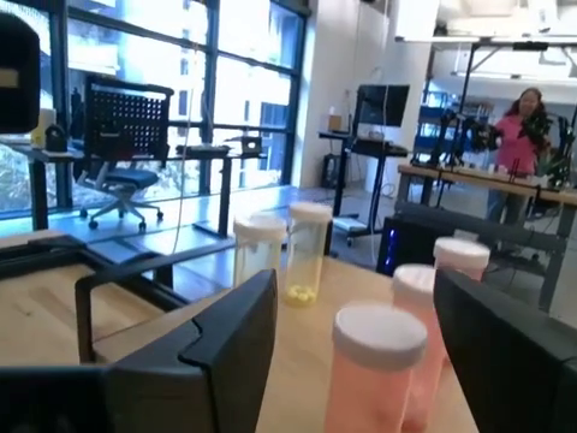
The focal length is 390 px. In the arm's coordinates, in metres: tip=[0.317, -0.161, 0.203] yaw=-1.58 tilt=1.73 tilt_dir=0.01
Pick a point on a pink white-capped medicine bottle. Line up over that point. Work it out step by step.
Pink white-capped medicine bottle: at (380, 334)
Going straight down, the gripper lands at: (358, 317)
Offset right in the picture ≈ 0.005 m
Offset up in the picture ≈ -0.007 m
Picture right, in the arm's axes = (cos(yaw), sin(yaw)) = (cos(-1.58), sin(-1.58)) = (-0.009, -1.000)
Picture up, in the arm's axes = (-sin(yaw), cos(yaw)) = (1.000, -0.009)
Move = offset right × picture right + offset up × picture up = 0.005 × (-0.009, -1.000) + (-0.007) × (1.000, -0.009) = (-0.007, -0.005) m
New position = tip + move = (0.317, -0.161) + (-0.007, -0.005) = (0.310, -0.166) m
Length of the move = √((-0.007)² + (-0.005)²) = 0.009 m
Lined up before moving (within 0.02 m)? 0.009 < 0.02, so yes
